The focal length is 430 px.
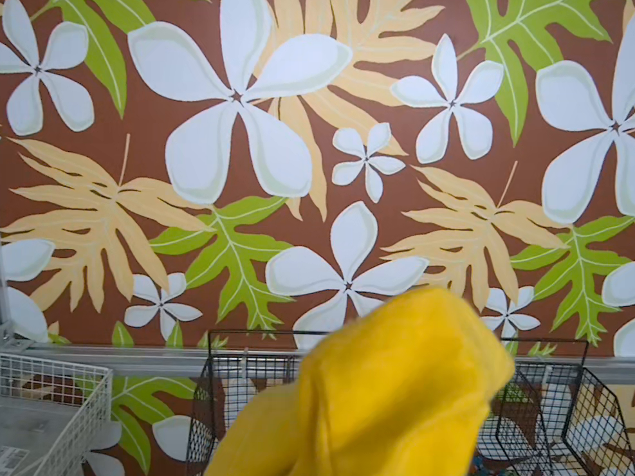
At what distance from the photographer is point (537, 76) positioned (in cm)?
54.7

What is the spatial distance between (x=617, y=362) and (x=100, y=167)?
799 mm

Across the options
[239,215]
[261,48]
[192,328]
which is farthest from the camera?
[192,328]

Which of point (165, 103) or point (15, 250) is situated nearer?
point (165, 103)

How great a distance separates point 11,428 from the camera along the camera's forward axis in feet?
1.713

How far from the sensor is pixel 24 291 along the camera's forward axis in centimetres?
60.6

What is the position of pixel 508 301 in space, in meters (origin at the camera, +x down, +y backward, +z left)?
(0.090, -0.625, -0.288)

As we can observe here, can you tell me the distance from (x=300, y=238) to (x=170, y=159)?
0.189 meters

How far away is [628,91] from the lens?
554 mm

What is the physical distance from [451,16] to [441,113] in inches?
4.17

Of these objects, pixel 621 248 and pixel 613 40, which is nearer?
pixel 613 40

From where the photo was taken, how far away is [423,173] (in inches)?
22.61

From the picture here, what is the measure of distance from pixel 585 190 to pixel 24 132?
2.407 feet

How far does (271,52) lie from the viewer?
1.756 ft

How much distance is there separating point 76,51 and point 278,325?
1.318 feet

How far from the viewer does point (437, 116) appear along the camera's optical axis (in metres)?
0.556

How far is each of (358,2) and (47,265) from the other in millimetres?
506

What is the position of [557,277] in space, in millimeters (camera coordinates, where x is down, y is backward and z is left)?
(56, -618, -360)

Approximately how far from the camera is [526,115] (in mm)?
558

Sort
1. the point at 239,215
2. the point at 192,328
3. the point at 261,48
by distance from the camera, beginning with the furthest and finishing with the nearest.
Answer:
the point at 192,328 → the point at 239,215 → the point at 261,48

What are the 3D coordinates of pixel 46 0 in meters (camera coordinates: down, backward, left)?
(-0.248, -0.522, 0.303)

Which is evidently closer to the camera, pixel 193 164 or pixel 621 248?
pixel 193 164

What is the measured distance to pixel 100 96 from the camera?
1.794 feet
